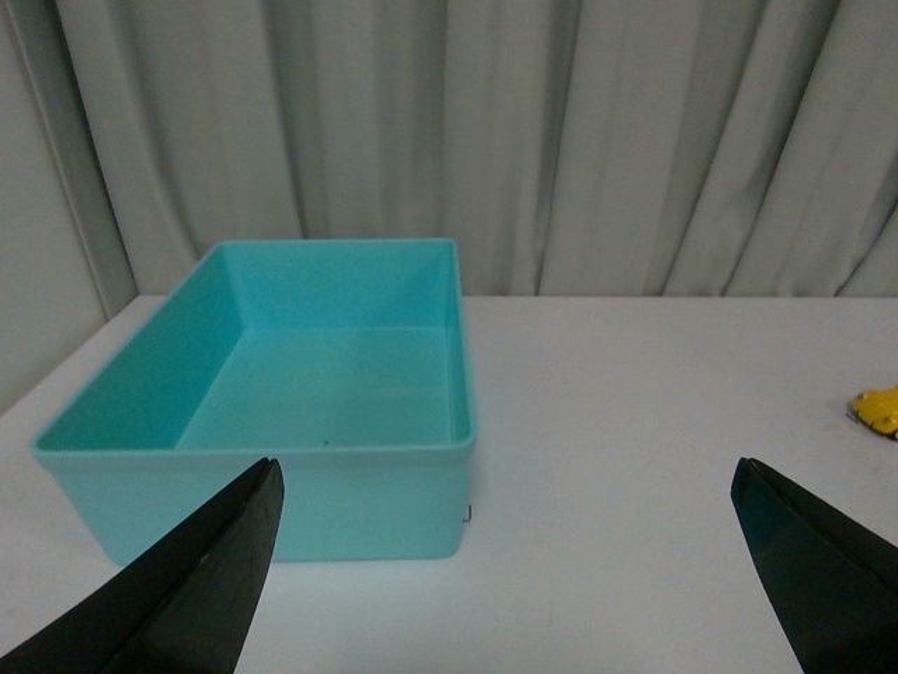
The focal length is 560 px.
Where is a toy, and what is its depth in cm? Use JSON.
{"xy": [877, 409], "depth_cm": 49.1}
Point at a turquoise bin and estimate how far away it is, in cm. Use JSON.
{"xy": [331, 353], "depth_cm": 59.6}
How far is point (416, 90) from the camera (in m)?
0.55
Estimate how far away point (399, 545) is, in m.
0.37
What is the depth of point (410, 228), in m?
0.62
